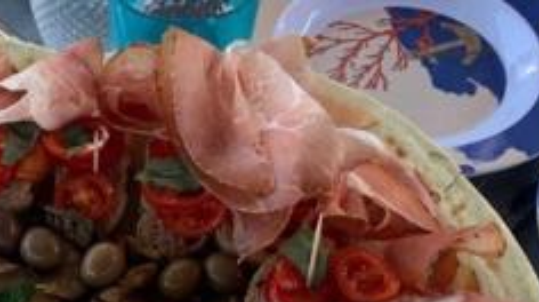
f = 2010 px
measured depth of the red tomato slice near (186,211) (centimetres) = 101.9
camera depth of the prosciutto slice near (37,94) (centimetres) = 100.7
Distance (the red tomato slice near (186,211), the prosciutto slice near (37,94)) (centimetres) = 9.6
